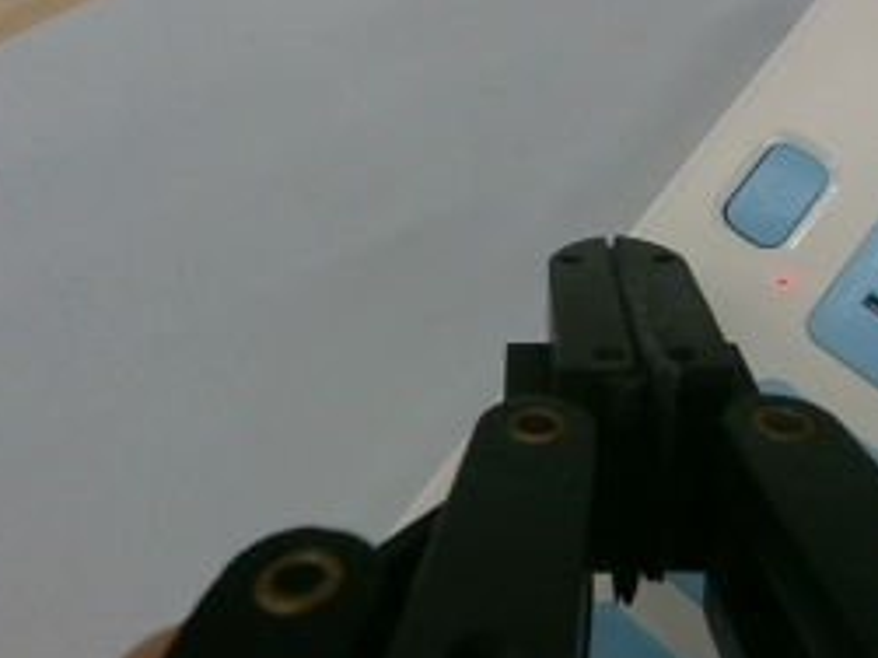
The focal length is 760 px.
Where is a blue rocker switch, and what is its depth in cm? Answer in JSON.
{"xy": [774, 194], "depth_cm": 12.7}
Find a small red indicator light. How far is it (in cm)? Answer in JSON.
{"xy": [781, 281], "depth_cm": 12.2}
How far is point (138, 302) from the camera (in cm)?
17.2
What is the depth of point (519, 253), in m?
0.162
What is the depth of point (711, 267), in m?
0.125
